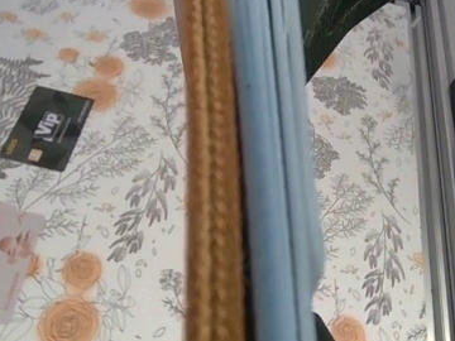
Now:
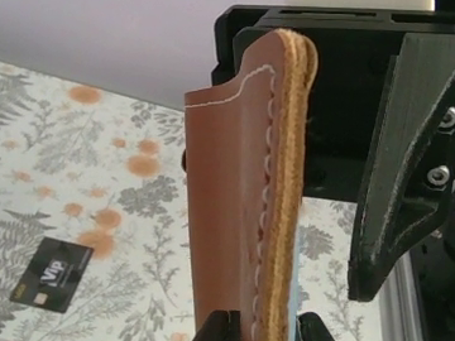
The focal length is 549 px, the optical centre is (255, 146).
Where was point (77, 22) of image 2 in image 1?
out of view
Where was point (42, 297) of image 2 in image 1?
[36, 153]
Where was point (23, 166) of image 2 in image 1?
[8, 4]
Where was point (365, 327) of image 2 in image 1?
[401, 190]
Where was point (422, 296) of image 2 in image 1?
out of view
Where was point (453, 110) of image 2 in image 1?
moved
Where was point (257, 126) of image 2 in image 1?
moved
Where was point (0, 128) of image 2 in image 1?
out of view
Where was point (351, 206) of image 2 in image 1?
[388, 56]
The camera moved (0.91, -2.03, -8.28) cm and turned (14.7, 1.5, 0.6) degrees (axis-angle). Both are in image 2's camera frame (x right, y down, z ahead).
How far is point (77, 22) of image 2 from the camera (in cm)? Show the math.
Same point in image 1: out of view, so can't triangulate
Depth by eye ≈ 83.7 cm
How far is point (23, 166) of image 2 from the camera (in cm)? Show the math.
Same point in image 1: (8, 4)
Lens distortion: small
With the camera's turn undone = (8, 4) rotated by (-14.7, -1.5, -0.6) degrees = (-2, 150)
Shift in x = -2 - 23 = -25 px
Pixels from centre = -2 - 255 = -257 px
Depth = (focal length × move right - pixels from centre × move ahead) / shift = (549 × 0.91 - (-257) × (-8.28)) / (-25) = (499.59 - 2127.96) / (-25) = -1628.37 / (-25) = 65.1 cm
